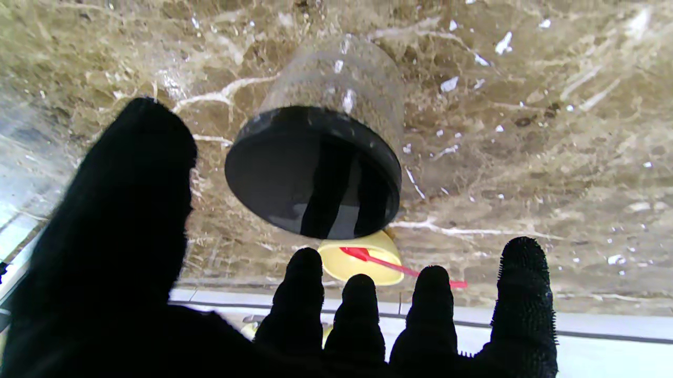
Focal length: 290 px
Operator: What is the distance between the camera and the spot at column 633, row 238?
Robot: ~27.1 centimetres
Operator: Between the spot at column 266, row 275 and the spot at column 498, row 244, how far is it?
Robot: ~35.9 centimetres
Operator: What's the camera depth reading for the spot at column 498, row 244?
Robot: ~31.2 centimetres
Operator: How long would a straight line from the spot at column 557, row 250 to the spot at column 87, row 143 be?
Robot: ~49.6 centimetres
